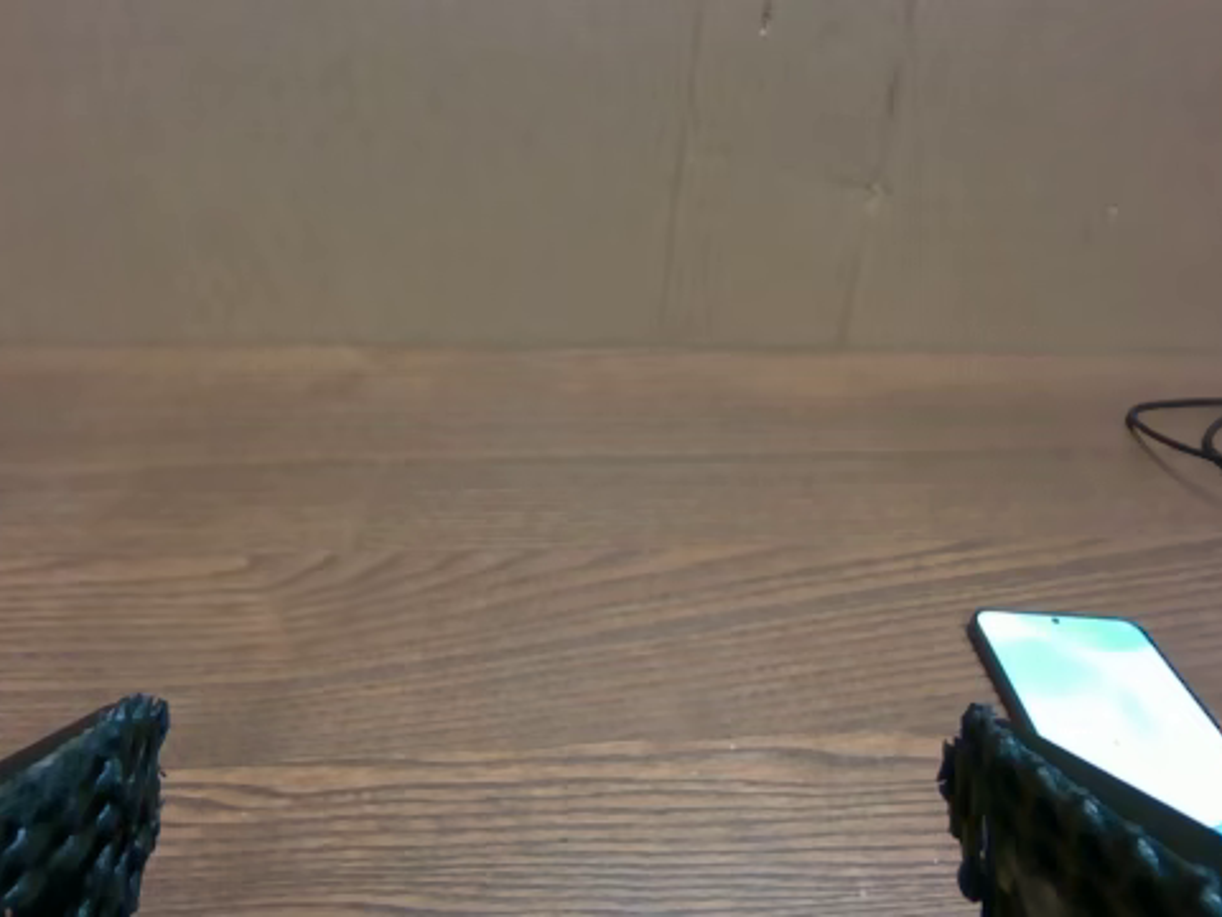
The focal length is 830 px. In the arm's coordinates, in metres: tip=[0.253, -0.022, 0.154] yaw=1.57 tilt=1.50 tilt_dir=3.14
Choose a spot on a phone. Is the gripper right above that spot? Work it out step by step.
Phone: at (1090, 686)
Going straight down, the gripper lands: below the image
Error right in the image ≈ 0.222 m
Error up in the image ≈ 0.176 m
Image right, in the arm's axes = (cos(yaw), sin(yaw)) = (cos(1.57), sin(1.57)) = (0.001, 1.000)
Image up, in the arm's axes = (-sin(yaw), cos(yaw)) = (-1.000, 0.001)
Move = error right * image right + error up * image up = 0.222 * (0.001, 1.000) + 0.176 * (-1.000, 0.001) = (-0.176, 0.222) m
Goal = tip + move = (0.253, -0.022) + (-0.176, 0.222) = (0.077, 0.200) m
Distance to move = sqrt((-0.176)^2 + 0.222^2) = 0.283 m
Lined up (within 0.02 m)? 0.283 >= 0.02, so no
